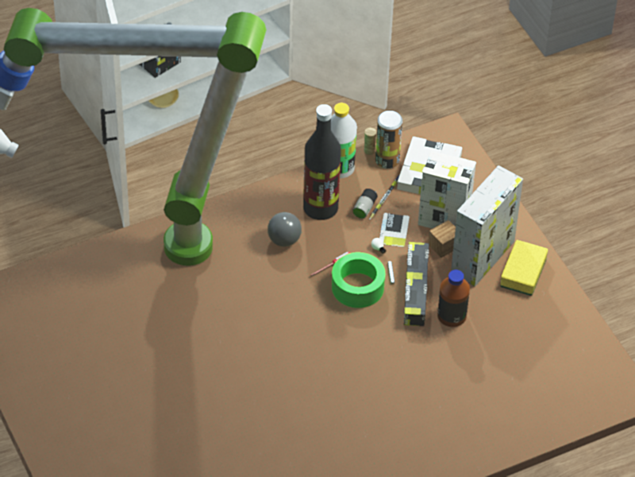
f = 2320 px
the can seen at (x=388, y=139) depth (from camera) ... 16.3ft
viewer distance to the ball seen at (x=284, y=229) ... 15.9ft
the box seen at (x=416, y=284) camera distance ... 15.7ft
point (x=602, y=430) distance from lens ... 15.1ft
